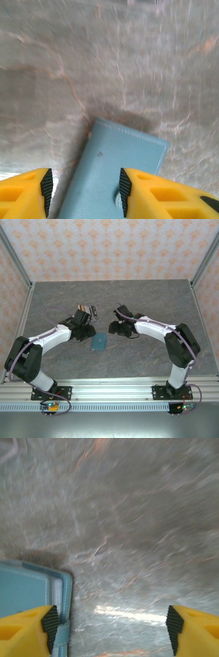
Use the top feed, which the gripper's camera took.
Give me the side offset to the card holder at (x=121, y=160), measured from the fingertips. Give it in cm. Right by 2.8 centimetres.
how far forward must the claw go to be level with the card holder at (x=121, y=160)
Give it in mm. Around 38 millimetres.
